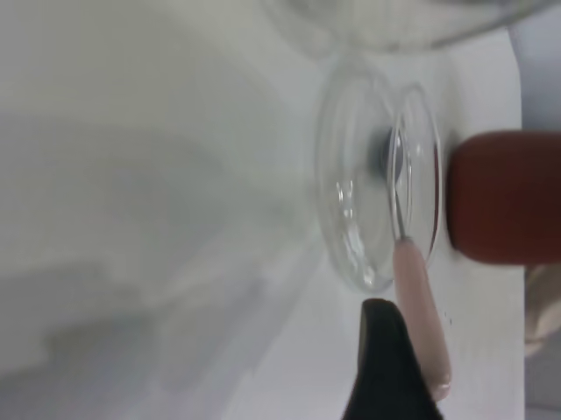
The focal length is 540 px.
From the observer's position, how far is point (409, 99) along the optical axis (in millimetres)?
295

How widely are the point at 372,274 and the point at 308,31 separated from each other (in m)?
0.111

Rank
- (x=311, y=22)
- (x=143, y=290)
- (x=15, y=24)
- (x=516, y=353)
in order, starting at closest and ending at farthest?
1. (x=15, y=24)
2. (x=143, y=290)
3. (x=311, y=22)
4. (x=516, y=353)

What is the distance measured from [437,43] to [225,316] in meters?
0.275

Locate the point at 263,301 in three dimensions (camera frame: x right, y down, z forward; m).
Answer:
(-0.007, 0.026, 0.165)

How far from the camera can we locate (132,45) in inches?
4.63

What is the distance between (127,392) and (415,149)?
22.9 cm

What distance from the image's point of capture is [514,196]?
13.35 inches

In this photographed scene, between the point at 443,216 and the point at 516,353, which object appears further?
the point at 516,353

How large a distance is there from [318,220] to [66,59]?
0.369ft

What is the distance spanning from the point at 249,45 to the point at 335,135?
6.3 cm

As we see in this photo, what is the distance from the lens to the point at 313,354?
0.194 meters

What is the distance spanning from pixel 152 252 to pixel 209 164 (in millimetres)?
30

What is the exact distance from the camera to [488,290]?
519mm

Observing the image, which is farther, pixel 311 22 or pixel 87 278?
pixel 311 22

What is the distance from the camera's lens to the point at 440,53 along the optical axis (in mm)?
360

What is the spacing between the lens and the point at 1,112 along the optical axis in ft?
0.301

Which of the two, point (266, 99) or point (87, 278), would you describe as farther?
point (266, 99)

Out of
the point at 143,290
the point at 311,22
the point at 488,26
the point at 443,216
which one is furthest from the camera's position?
the point at 488,26

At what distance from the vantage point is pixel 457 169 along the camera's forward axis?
1.192ft

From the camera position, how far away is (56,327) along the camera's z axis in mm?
102

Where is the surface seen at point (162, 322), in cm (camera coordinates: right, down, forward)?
(-2.9, 2.5, 12.6)

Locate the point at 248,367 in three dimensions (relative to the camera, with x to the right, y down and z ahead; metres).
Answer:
(-0.011, 0.045, 0.158)
